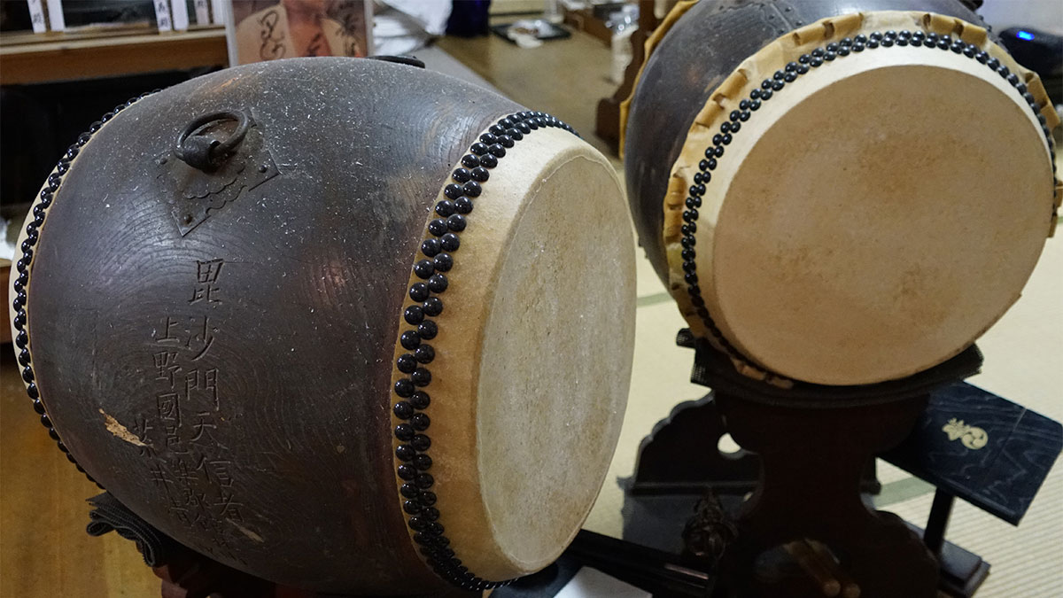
[request] Which is the far one, the metal ring handle or pixel (x=931, y=56)?
1: pixel (x=931, y=56)
2: the metal ring handle
[reply] 1
[request] Which is the far one, the large wooden drum barrel seen at (x=335, y=322) or pixel (x=949, y=270)?
1: the large wooden drum barrel seen at (x=335, y=322)
2: pixel (x=949, y=270)
[reply] 2
[request] Estimate how far from the lens the drumhead seen at (x=530, y=355) is.
1: 2.61 m
2: 4.95 m
3: 1.37 m
4: 9.41 m
[reply] 3
[request] Tell me if pixel (x=113, y=419) is nearer to the camera than 0.5 m.
1: No
2: Yes
[reply] 1
